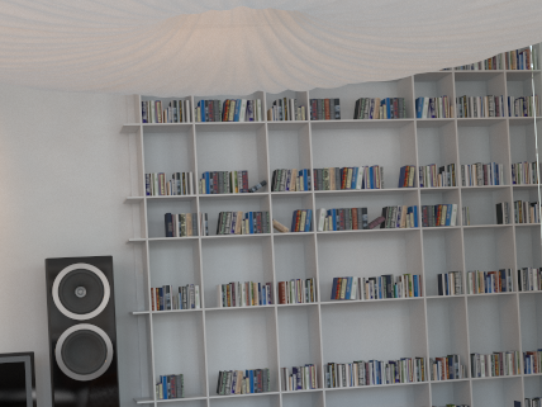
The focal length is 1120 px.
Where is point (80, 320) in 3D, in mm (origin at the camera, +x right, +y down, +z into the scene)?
(-824, 505, 4826)

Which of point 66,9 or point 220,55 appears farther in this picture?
point 220,55

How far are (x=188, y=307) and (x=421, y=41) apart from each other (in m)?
3.55

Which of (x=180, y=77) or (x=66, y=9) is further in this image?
(x=180, y=77)

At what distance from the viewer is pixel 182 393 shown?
197 inches

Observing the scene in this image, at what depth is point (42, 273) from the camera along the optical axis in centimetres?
513

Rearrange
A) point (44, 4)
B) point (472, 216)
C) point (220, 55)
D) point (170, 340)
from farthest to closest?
1. point (472, 216)
2. point (170, 340)
3. point (220, 55)
4. point (44, 4)

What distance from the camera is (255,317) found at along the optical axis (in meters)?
5.32

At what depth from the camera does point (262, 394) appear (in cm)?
528

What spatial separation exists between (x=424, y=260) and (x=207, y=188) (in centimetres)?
118

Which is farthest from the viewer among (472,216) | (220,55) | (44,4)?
(472,216)

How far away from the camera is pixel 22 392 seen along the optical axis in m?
4.87

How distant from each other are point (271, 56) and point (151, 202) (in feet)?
11.6

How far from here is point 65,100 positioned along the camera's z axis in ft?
17.2

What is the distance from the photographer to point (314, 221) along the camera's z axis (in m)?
5.19

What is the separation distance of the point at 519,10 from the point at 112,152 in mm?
3896

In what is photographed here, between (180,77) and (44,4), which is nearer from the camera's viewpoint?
(44,4)

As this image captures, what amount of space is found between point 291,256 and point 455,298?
2.70 ft

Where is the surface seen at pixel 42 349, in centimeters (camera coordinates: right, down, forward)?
(-105, 67, 510)

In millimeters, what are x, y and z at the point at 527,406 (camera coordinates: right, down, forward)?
(1236, 976, 5334)

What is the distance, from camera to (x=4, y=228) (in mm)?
5118

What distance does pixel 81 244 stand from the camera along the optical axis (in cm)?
518

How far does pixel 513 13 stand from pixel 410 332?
4.06 m
